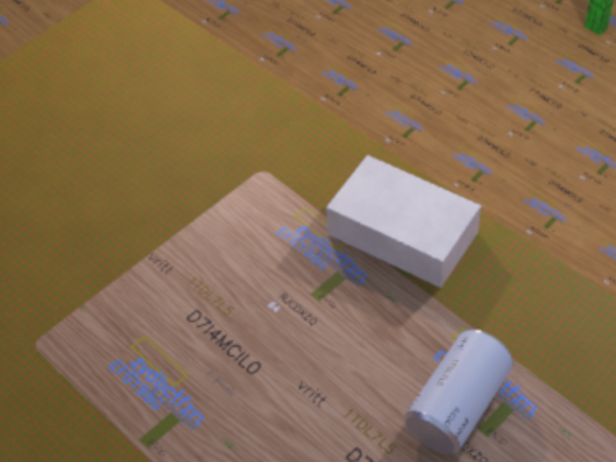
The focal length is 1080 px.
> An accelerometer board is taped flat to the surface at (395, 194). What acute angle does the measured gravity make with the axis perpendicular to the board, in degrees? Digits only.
0
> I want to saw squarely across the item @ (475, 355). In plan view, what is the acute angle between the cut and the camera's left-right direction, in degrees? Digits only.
39
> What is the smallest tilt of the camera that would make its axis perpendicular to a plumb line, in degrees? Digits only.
52
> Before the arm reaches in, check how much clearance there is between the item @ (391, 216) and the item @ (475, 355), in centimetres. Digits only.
8.9
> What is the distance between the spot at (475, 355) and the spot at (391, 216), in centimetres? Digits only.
21.3
